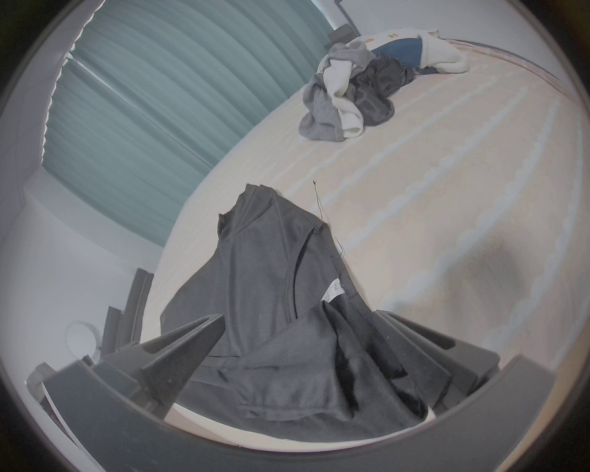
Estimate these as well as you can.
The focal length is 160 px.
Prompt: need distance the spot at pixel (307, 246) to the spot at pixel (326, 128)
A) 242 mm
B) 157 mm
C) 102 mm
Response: A

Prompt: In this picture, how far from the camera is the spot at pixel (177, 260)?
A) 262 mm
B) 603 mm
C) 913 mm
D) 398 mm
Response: B

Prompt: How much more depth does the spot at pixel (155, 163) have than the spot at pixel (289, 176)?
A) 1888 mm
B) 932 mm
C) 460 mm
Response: B

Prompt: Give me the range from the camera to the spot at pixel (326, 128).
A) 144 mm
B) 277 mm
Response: B

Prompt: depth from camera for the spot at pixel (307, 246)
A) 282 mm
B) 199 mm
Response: B

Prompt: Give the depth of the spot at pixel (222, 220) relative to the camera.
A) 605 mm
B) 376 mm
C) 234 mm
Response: B

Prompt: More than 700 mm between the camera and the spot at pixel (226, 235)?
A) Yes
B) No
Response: B

